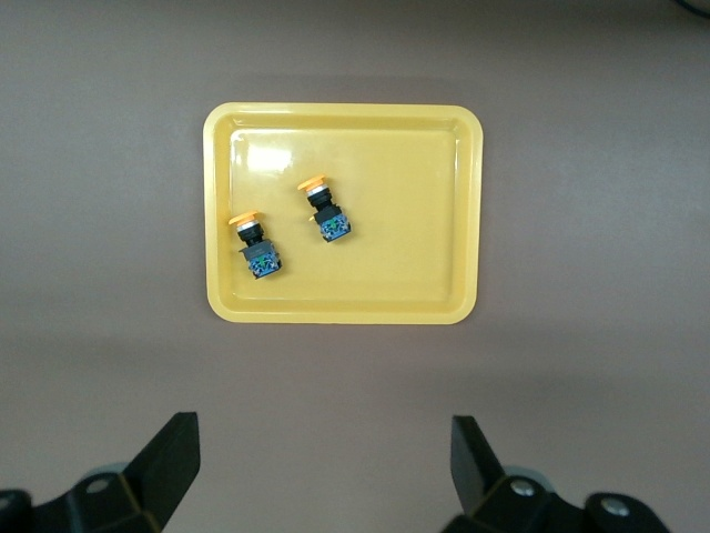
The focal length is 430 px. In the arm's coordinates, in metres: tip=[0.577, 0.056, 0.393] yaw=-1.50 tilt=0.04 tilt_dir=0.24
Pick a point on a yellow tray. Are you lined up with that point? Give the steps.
Yellow tray: at (411, 222)
Where the gripper would land: (348, 290)
Error right in the image ≈ 0.081 m
Error up in the image ≈ 0.086 m
Image right, in the arm's axes = (cos(yaw), sin(yaw)) = (cos(-1.50), sin(-1.50)) = (0.071, -0.997)
Image up, in the arm's axes = (-sin(yaw), cos(yaw)) = (0.997, 0.071)
Move = error right × image right + error up × image up = 0.081 × (0.071, -0.997) + 0.086 × (0.997, 0.071) = (0.091, -0.075) m
Goal = tip + move = (0.577, 0.056) + (0.091, -0.075) = (0.668, -0.019) m
Distance to move = √(0.091² + (-0.075)²) = 0.118 m
Lined up (within 0.02 m)? 0.118 ≥ 0.02, so no
